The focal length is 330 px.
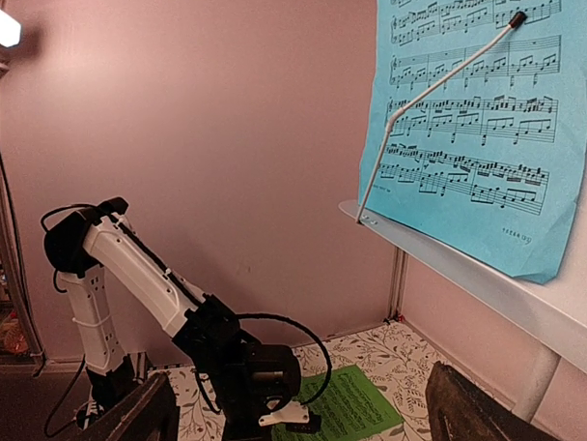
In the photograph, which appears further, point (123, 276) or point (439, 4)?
point (123, 276)

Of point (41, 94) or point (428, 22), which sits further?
point (41, 94)

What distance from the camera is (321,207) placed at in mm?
816

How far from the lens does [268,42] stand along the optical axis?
2.197 ft

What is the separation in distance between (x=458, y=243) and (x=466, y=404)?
0.146 metres

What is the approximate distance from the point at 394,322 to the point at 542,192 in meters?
0.841

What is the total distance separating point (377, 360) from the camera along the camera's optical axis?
0.736 meters

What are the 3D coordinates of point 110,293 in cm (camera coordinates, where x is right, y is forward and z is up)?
(-43.5, 68.8, -17.2)

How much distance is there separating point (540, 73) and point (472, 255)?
0.120 metres

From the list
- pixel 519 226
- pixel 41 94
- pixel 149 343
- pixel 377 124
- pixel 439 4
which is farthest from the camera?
pixel 149 343

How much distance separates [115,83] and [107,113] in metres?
0.066

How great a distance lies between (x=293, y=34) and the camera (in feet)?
2.238

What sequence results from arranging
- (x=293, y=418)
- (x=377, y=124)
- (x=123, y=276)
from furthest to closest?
(x=293, y=418), (x=123, y=276), (x=377, y=124)

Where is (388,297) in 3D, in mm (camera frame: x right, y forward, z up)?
(293, 968, -236)

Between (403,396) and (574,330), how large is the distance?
0.601 metres

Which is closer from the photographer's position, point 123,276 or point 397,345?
point 123,276

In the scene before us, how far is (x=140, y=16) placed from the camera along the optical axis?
56.2 centimetres

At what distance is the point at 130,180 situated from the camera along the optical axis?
2.131 feet

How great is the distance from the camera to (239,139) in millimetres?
709

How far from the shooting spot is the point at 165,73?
0.617 meters

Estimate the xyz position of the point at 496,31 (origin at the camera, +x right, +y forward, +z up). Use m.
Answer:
(0.132, 0.162, 0.123)

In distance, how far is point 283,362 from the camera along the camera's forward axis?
388 millimetres

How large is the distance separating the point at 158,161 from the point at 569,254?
0.701m
